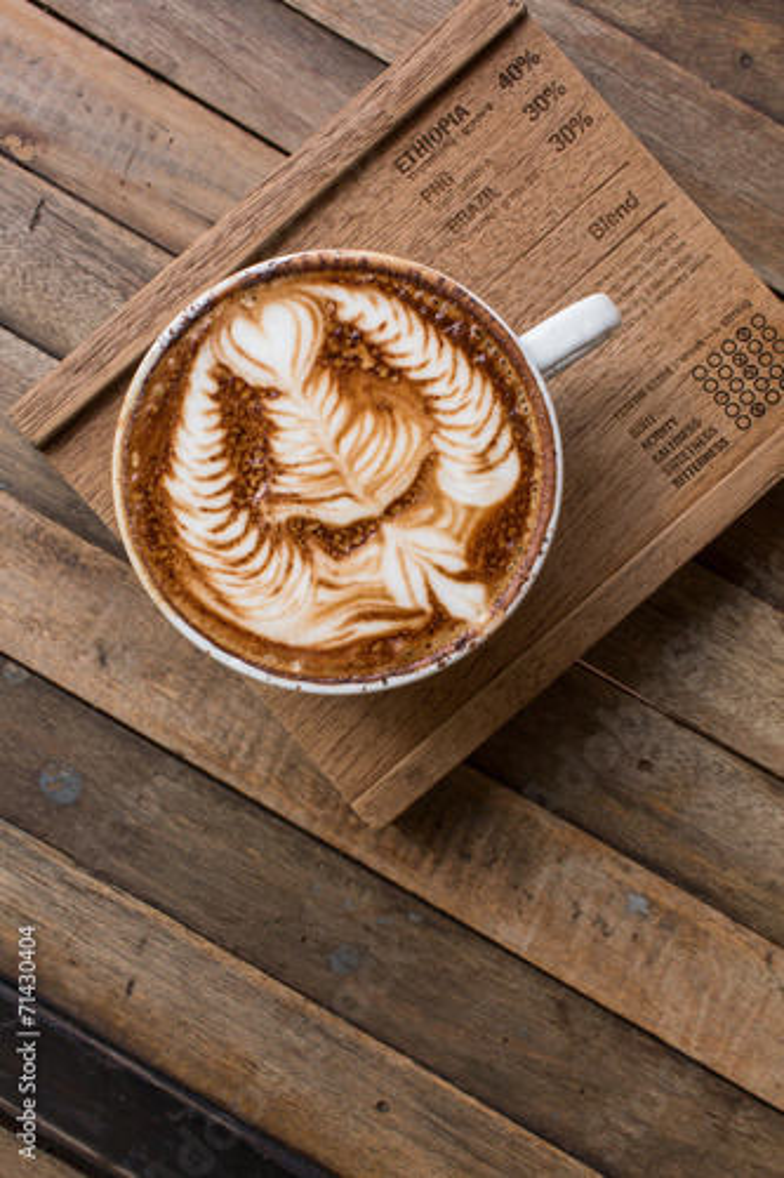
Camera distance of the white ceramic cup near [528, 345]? 31.5 centimetres
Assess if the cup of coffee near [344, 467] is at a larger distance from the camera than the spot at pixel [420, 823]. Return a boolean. false
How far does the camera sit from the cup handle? 31.4 centimetres
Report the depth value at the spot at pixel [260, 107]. 41.3 centimetres
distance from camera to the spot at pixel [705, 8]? 41.7 centimetres
